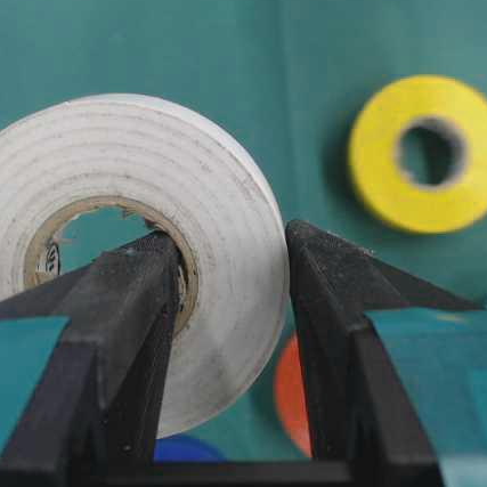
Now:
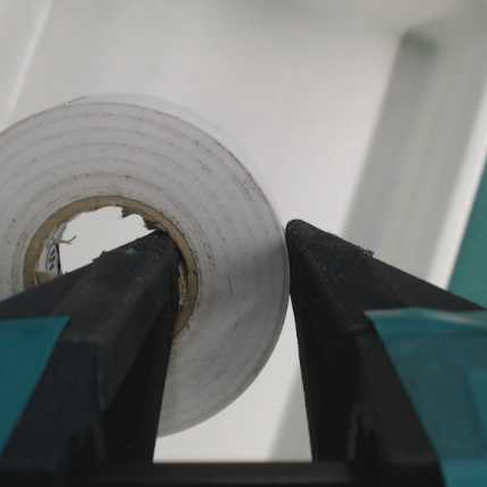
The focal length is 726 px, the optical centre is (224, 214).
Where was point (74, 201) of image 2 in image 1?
moved
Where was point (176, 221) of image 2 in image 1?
moved
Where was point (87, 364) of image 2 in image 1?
on the gripper
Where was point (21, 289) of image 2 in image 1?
moved
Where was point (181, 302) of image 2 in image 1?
moved
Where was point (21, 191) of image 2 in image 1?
moved
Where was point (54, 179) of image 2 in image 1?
moved
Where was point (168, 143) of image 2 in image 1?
moved
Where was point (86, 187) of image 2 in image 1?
moved
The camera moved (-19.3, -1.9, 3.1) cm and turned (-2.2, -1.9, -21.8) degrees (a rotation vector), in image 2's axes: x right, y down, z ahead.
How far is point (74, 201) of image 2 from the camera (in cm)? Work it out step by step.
Same point in image 1: it moved, so can't triangulate
Depth by eye ≈ 14.3 cm
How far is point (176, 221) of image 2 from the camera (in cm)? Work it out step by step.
Same point in image 1: it moved, so can't triangulate
Depth by eye ≈ 14.4 cm
